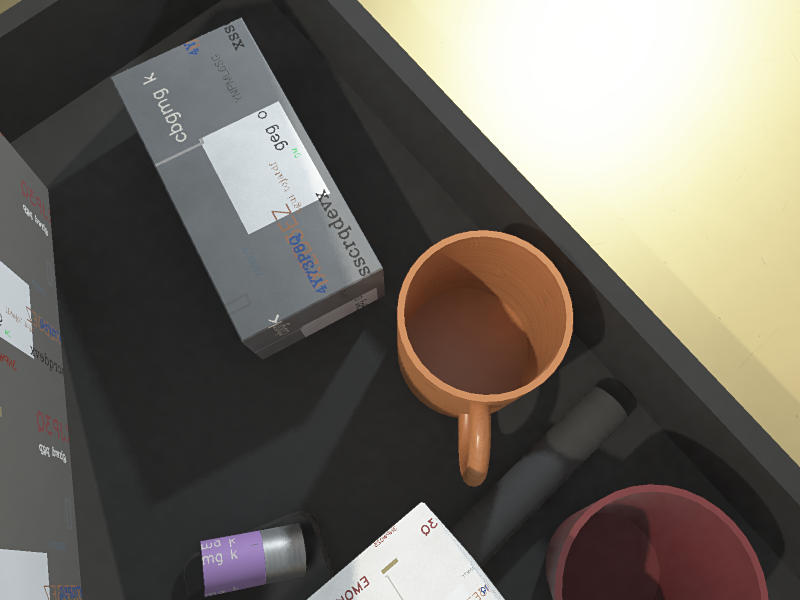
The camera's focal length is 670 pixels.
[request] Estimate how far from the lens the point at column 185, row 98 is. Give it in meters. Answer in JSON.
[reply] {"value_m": 0.375}
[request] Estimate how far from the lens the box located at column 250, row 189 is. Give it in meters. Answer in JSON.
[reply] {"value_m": 0.362}
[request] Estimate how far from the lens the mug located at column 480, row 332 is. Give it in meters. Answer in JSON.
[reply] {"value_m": 0.396}
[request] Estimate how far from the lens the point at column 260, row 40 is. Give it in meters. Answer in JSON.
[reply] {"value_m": 0.448}
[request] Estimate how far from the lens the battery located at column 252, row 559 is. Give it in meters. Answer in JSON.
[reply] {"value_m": 0.331}
